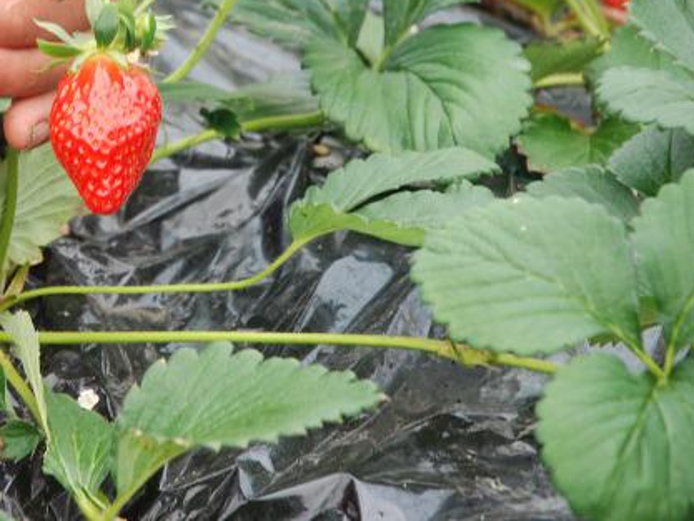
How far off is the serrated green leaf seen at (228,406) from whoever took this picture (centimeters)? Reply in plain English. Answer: In this image, the depth of the serrated green leaf seen at (228,406) is roughly 55.9 centimeters.
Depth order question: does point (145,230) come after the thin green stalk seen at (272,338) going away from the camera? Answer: Yes
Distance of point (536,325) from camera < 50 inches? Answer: Yes
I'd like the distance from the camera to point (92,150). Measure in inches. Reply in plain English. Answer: Point (92,150) sits 22.7 inches from the camera.
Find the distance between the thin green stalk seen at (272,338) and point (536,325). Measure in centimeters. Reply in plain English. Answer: The distance separating the thin green stalk seen at (272,338) and point (536,325) is roughly 12.1 centimeters.
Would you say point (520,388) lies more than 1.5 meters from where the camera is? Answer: No
